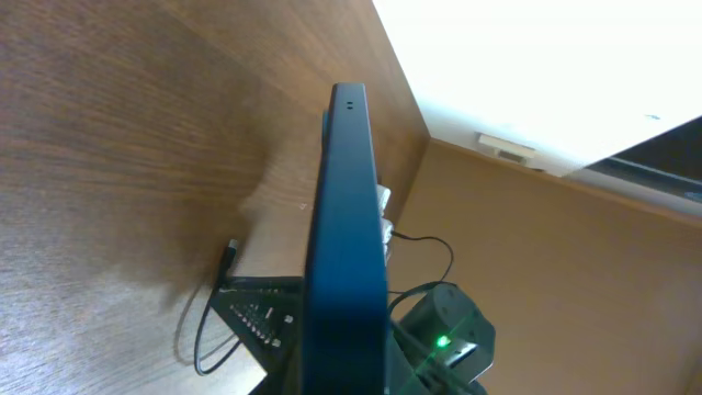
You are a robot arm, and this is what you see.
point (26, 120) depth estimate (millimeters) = 153
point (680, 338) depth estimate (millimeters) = 827
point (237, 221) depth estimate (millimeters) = 321
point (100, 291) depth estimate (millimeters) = 216
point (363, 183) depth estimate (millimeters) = 88
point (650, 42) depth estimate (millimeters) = 301
